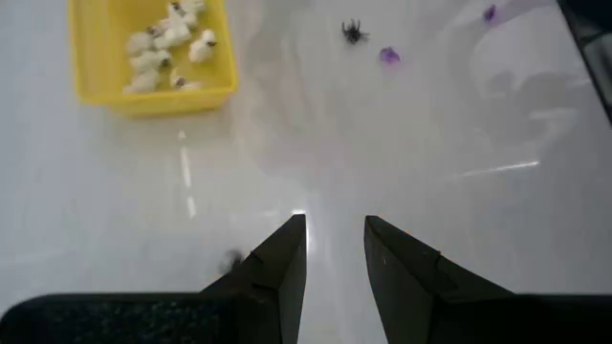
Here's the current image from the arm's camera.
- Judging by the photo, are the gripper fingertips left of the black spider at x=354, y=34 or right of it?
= left
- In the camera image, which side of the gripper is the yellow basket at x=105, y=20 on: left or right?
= left
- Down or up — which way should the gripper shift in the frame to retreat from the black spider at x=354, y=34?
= down
